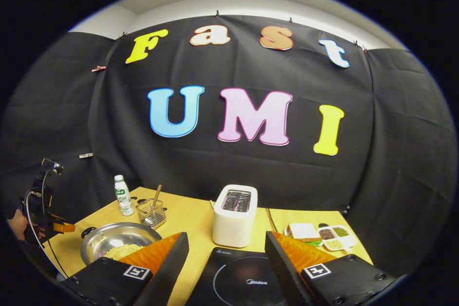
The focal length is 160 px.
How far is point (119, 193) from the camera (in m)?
0.56
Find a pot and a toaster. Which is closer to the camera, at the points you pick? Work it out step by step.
Pot: at (116, 244), depth ≈ 37.5 cm
Toaster: at (234, 214), depth ≈ 44.1 cm
Depths: 37.5 < 44.1
Closer: pot
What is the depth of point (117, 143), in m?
0.86
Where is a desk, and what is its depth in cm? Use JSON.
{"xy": [187, 214], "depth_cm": 69.1}
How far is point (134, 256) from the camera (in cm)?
8.3
